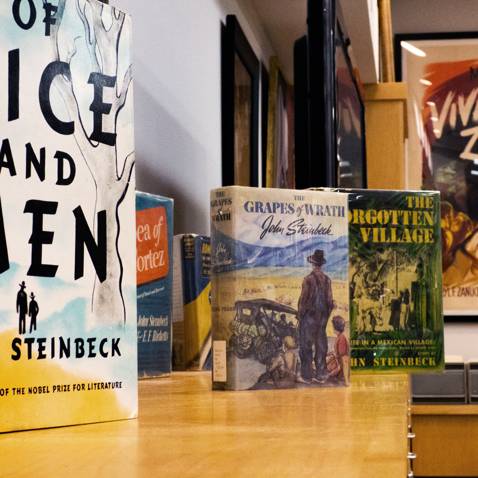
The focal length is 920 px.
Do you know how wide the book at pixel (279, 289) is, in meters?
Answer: 0.154 metres.
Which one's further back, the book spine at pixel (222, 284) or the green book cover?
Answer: The green book cover.
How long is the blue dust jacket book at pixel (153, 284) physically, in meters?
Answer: 0.233 metres.
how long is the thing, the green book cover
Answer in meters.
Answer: 0.234 metres.
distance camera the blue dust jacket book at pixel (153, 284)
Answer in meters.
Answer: 1.180 metres.
